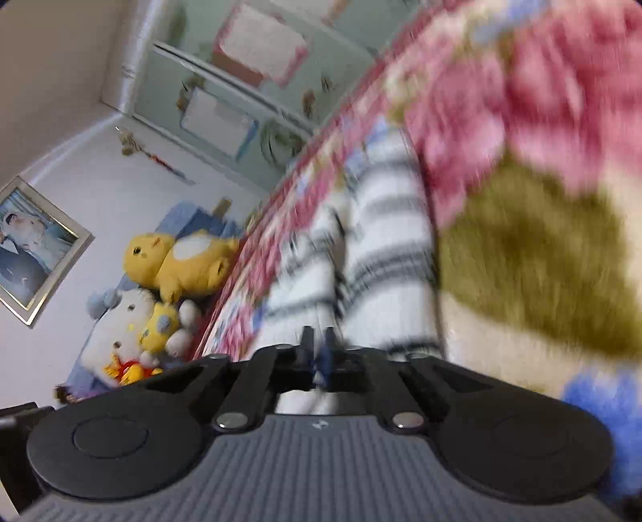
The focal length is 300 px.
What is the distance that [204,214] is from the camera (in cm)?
186.2

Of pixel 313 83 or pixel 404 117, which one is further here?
pixel 313 83

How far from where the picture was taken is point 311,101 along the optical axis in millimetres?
1946

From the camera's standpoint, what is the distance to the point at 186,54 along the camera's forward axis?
1717 mm

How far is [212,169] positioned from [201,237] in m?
1.210

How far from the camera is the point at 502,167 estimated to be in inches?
5.19

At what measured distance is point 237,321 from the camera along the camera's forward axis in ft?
1.881

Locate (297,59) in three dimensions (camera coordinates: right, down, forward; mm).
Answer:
(-171, -1396, 1715)

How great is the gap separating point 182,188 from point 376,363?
2.412 metres

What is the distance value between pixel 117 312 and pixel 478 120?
144.2 cm

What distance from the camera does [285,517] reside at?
0.033 m

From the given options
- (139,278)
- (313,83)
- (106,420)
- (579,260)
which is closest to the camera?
(106,420)

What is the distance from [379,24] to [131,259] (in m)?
2.022

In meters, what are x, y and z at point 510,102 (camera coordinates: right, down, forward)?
(0.120, -0.102, 0.143)

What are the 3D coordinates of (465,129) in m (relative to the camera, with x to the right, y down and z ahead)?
(0.103, -0.096, 0.183)

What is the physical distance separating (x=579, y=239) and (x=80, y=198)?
2.347 meters

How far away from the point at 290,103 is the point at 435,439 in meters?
2.282

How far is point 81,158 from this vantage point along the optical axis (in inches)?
65.47

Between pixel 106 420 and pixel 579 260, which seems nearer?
pixel 106 420

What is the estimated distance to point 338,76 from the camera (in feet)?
5.823

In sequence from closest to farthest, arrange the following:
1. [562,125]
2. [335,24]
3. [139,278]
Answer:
[562,125] < [139,278] < [335,24]

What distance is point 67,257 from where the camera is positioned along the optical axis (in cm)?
134.1

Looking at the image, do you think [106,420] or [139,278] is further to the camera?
[139,278]
